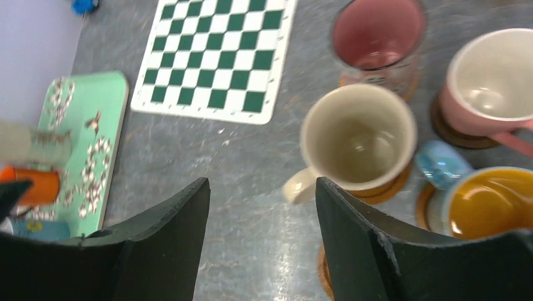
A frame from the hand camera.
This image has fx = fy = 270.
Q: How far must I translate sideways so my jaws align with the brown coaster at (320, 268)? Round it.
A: Compared with the fingertips, the brown coaster at (320, 268) sits off to the side by 3 inches right.
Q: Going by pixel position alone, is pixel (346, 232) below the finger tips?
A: Yes.
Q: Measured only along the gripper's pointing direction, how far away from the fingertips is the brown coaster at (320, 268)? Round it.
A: The axial distance from the jaws to the brown coaster at (320, 268) is 1 inch.
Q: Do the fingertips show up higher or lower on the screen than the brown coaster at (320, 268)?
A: The fingertips are higher in the image.
